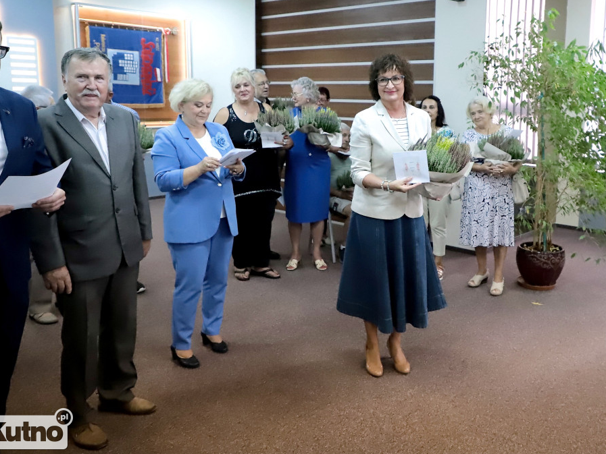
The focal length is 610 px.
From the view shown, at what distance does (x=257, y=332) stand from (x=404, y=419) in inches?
55.3

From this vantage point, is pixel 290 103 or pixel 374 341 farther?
pixel 290 103

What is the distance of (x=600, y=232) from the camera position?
17.0 feet

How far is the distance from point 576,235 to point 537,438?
4.82m

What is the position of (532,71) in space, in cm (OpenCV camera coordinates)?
(177, -120, 467)

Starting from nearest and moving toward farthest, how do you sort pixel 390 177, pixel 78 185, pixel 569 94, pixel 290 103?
pixel 78 185
pixel 390 177
pixel 569 94
pixel 290 103

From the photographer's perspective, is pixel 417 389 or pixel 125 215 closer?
pixel 125 215

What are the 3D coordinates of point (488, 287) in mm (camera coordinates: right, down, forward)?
(1537, 503, 5017)

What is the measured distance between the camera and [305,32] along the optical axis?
7.98 m

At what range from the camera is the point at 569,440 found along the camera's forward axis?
271 cm

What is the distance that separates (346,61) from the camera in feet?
24.7

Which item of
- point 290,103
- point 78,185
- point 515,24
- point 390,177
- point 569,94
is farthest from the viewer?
point 515,24

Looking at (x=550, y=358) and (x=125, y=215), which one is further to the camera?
(x=550, y=358)

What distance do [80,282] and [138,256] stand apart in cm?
29

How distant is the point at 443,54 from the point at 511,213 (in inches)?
84.4

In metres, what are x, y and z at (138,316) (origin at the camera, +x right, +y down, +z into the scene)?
(-1.18, 0.64, 4.35)

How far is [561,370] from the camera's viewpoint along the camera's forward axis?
344 centimetres

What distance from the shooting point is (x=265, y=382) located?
3301mm

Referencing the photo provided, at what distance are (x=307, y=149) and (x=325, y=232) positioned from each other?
142cm

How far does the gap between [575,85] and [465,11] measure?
77.0 inches

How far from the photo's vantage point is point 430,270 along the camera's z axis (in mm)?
3300

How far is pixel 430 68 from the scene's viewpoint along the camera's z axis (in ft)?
21.3

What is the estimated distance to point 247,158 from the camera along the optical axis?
5044mm
